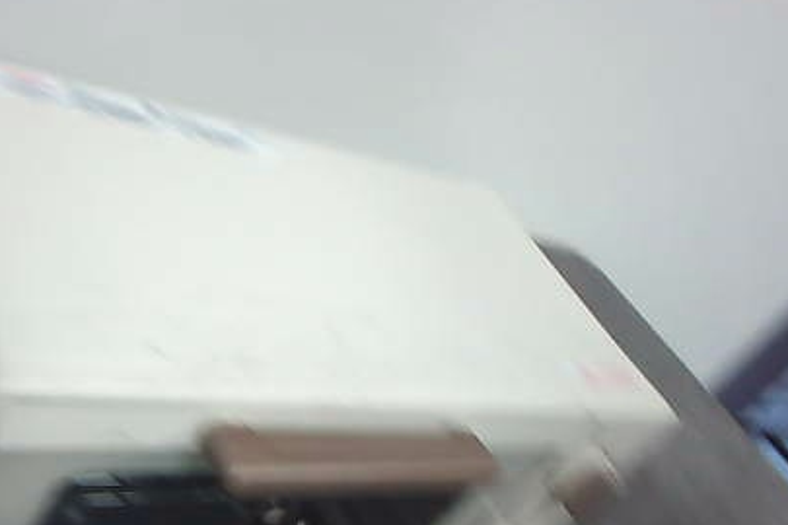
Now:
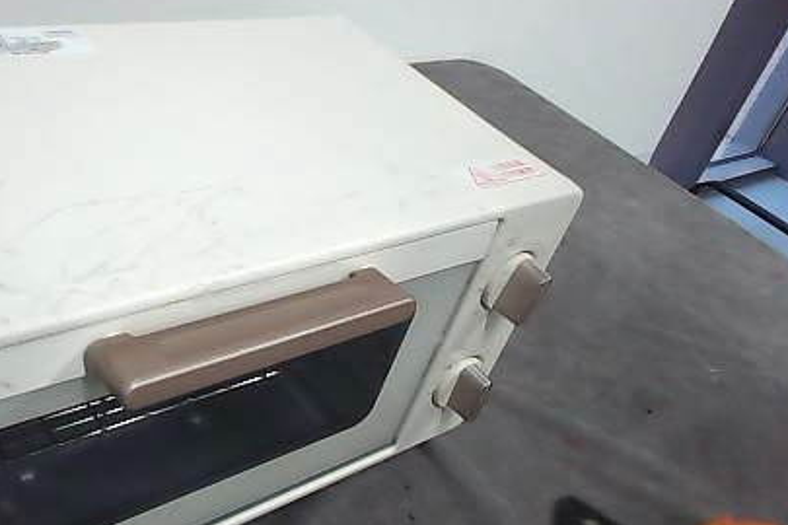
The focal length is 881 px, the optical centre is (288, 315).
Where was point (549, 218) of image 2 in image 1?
[636, 430]
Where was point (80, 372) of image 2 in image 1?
[189, 445]
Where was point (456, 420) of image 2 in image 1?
out of view
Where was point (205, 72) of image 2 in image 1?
[357, 200]
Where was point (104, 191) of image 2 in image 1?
[253, 286]
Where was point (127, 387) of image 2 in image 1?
[228, 469]
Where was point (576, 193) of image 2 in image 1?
[671, 417]
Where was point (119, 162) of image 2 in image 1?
[271, 262]
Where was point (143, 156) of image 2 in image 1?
[292, 263]
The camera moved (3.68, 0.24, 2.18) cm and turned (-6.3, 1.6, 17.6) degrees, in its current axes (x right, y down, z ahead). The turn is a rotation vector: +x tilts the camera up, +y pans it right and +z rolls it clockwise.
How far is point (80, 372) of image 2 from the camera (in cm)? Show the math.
In image 1: (189, 445)
Lens distortion: small
Corrected for the turn = (189, 445) rotated by (6.3, -1.6, -17.6) degrees = (195, 376)
Shift in x = 195 - 80 = 115 px
Pixels from centre = 195 - 288 = -93 px
Depth = (focal length * move right - pixels from centre * move ahead) / shift = (881 * 3.68 - (-93) * 2.18) / 115 = (3242.08 - (-202.74)) / 115 = 3444.82 / 115 = 30.0 cm
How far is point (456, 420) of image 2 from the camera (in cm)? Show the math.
In image 1: out of view, so can't triangulate
Depth by eye ≈ 55.2 cm
